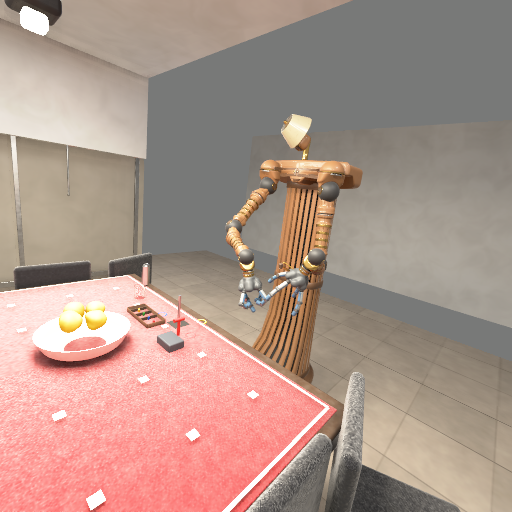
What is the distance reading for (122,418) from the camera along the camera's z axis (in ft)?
3.193

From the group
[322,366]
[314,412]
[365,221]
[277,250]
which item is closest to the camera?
[314,412]

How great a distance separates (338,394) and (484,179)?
432.6cm

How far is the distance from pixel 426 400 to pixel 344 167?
85.41 inches

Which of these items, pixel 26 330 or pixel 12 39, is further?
pixel 12 39

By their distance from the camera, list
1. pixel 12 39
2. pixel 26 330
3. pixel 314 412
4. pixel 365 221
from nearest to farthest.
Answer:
pixel 314 412 → pixel 26 330 → pixel 12 39 → pixel 365 221

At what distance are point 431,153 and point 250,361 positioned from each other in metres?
5.207

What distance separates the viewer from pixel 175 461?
84.5 cm

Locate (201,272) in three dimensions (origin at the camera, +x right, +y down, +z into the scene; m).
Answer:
(-1.036, 0.314, 5.208)

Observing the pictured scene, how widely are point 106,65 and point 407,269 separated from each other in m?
5.869

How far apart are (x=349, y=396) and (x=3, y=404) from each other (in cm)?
125.0

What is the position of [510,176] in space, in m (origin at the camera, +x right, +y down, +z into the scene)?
(3.883, -1.213, 4.181)

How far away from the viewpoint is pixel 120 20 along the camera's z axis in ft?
8.741

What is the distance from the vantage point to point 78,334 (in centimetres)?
142.9

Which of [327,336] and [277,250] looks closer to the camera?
[327,336]

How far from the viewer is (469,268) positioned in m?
4.612

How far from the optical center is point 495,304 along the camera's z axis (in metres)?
4.426

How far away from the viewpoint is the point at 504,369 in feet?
10.048

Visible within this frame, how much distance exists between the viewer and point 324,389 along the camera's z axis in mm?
2379

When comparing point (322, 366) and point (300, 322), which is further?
point (322, 366)

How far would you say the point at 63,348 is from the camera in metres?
1.315

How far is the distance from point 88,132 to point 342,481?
448.3 cm

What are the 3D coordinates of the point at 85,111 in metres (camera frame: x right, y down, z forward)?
(-2.250, -1.907, 3.616)
